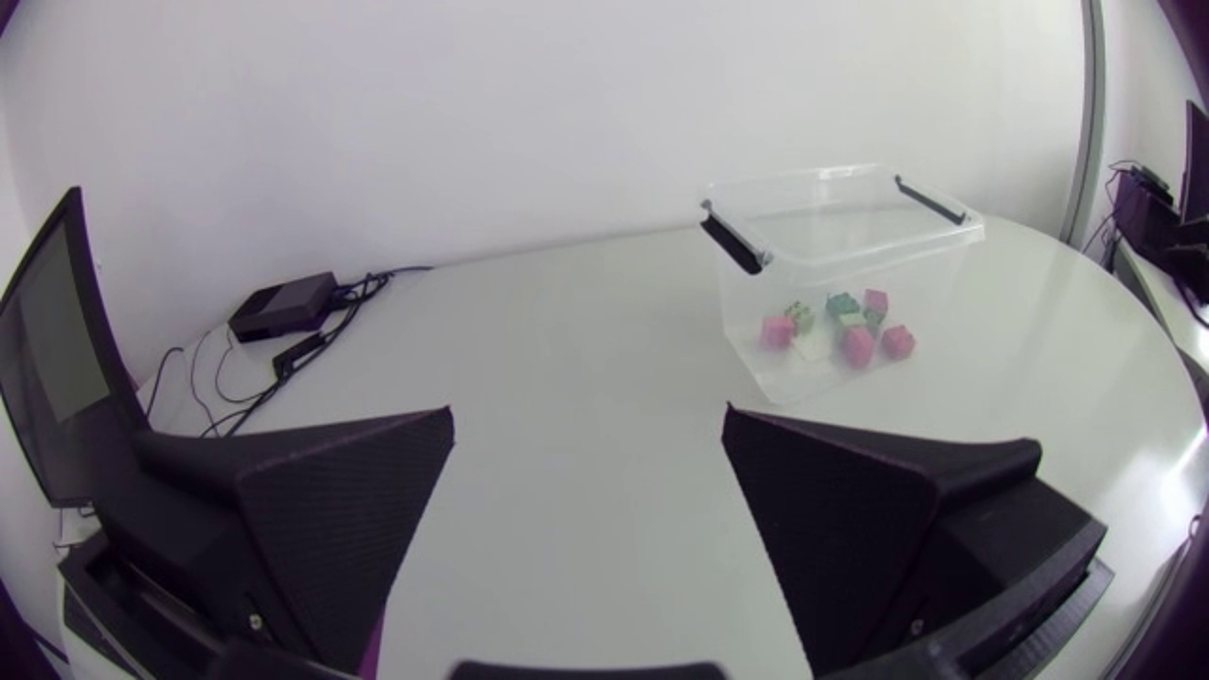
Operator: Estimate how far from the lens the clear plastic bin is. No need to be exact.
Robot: 0.45 m
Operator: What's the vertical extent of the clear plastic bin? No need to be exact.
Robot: 0.18 m
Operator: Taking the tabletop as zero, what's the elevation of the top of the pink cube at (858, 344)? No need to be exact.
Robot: 0.08 m
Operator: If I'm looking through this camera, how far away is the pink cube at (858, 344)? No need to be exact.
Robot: 0.36 m
